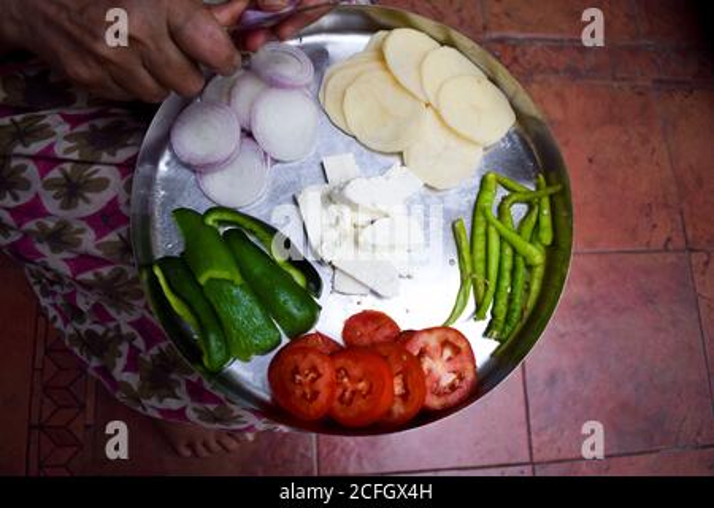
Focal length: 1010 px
1. What's the z-distance of the green chili pile from the camera? Tell me briefly.
Estimated at 0.796 m.
2. What is the direct line distance between the red tomato slice located at (403,383) and the green chili located at (502,278)? Answer in a sentence.
My estimate is 0.124 m.
3. What is the depth value of the spot at pixel (303,234)? Answer in a sentence.
It's about 0.780 m away.
